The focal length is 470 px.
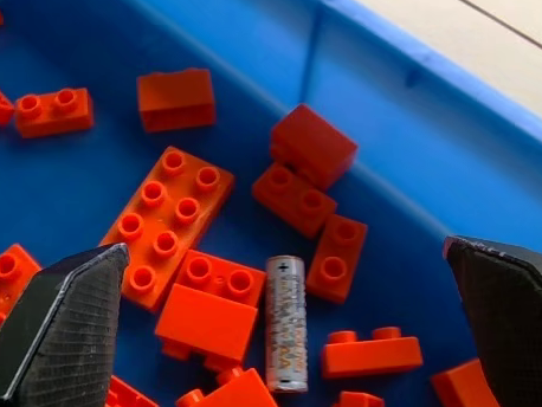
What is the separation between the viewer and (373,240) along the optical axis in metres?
0.177

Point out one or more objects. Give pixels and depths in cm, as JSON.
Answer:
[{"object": "slim grey-silver battery", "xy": [285, 322], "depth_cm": 14.8}, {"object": "shallow blue plastic bin", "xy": [439, 91], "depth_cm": 15.1}]

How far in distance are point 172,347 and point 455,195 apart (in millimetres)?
114

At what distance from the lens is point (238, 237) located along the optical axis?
17.7 centimetres

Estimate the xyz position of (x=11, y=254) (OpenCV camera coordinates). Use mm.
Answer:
(-91, 18, 157)

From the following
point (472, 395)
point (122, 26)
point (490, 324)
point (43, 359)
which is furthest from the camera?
point (122, 26)

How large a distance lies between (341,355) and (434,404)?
3.5cm

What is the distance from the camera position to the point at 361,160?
0.191m

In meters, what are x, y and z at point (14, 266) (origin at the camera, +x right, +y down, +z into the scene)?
(-0.089, 0.022, 0.155)

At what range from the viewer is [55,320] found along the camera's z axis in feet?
0.205

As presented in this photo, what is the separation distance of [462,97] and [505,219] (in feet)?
0.154

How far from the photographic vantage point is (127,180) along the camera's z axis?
7.37 inches

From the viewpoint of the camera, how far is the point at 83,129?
0.198 m

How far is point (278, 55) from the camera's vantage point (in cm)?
18.9

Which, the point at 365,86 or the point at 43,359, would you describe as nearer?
the point at 43,359

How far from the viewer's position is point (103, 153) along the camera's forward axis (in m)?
0.193

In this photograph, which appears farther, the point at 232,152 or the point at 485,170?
the point at 232,152

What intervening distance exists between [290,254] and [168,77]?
0.091m
